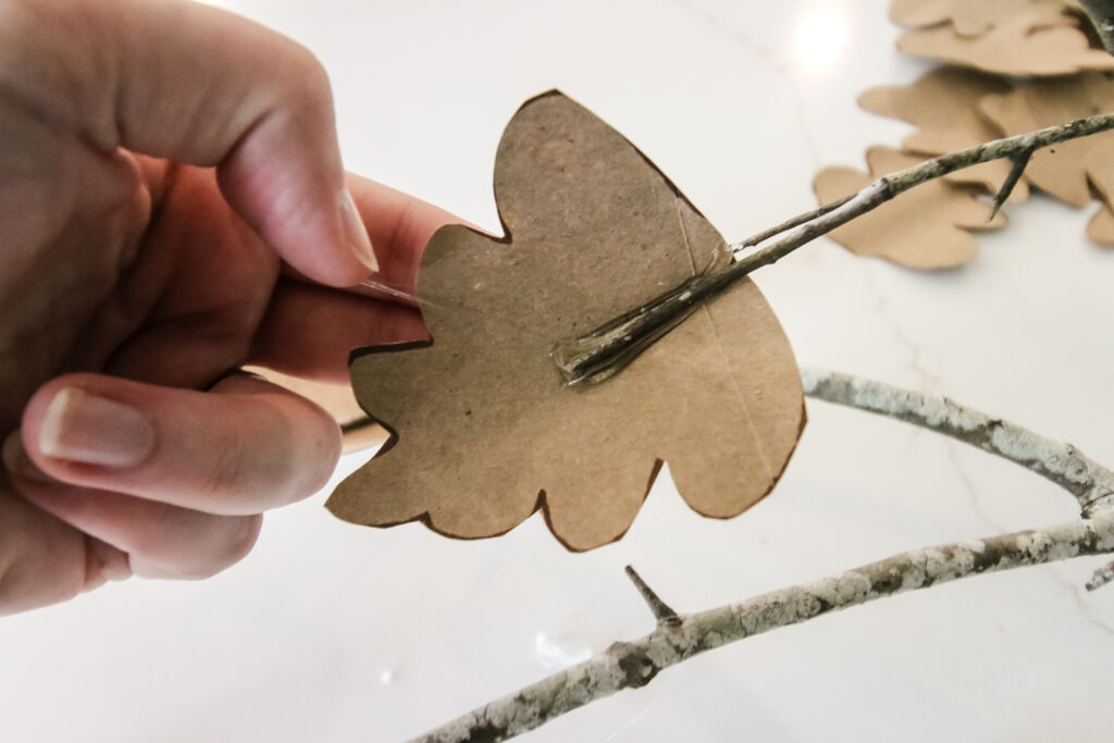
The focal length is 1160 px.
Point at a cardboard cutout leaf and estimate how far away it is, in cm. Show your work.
Position in the image: (515, 386)
Opposite edges: (368, 523), (708, 226)
Apparent size = √((708 − 368)² + (523 − 226)²) = 451 px
Actual size ≈ 4.9 cm
Distance = focal length × actual size / apparent size = 1160 × 4.9 / 451 = 12.6 cm
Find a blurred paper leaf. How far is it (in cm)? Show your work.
Position in the image: (910, 217)
Opposite edges: (814, 185), (1005, 223)
Apparent size = √((1005 − 814)² + (223 − 185)²) = 195 px
Actual size ≈ 4.0 cm
Distance = focal length × actual size / apparent size = 1160 × 4.0 / 195 = 23.8 cm
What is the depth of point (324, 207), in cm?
14.0
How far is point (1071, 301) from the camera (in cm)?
22.8
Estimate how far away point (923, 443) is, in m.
0.218
